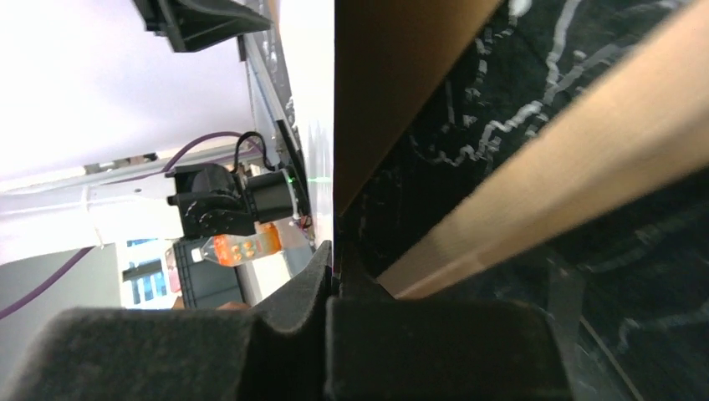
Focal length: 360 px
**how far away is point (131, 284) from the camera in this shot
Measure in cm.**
The camera is 183.0 cm from point (131, 284).

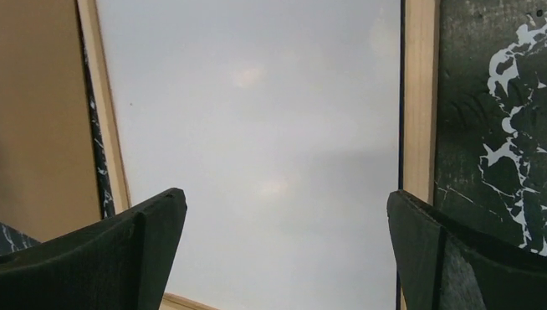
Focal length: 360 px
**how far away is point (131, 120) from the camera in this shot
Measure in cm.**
The camera is 40.0 cm from point (131, 120).

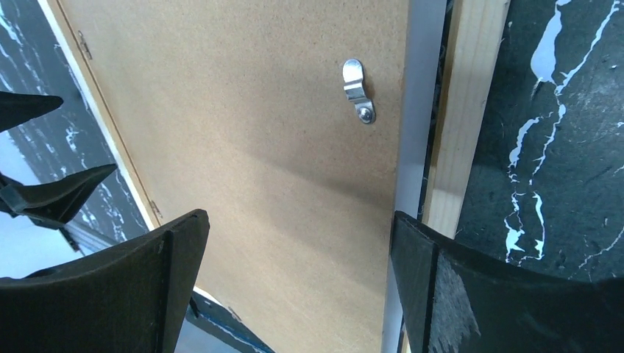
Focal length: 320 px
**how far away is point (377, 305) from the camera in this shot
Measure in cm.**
The camera is 19.3 cm from point (377, 305).

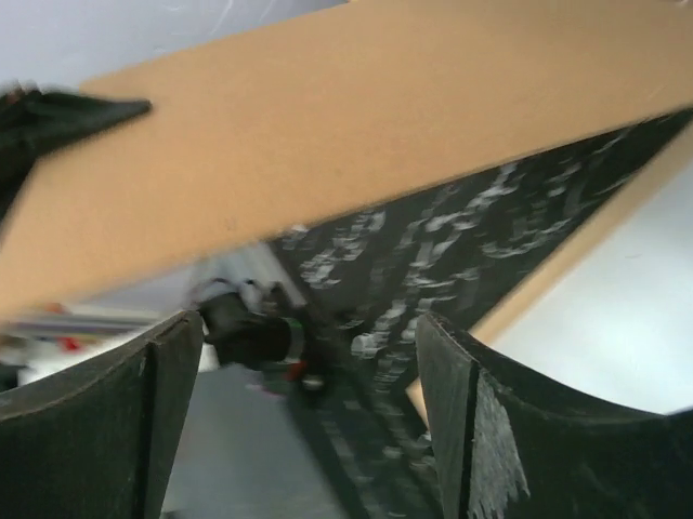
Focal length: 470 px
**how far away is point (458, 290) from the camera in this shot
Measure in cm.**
The camera is 48.7 cm from point (458, 290).

